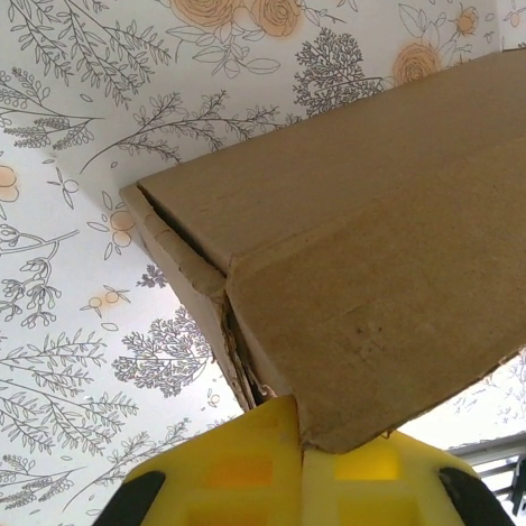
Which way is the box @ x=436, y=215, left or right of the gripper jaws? Right.
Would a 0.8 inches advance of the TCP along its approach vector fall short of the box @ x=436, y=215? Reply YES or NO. YES.
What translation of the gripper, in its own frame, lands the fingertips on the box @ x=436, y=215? Right: 1.5 inches, up: 1.2 inches, forward: 1.8 inches.
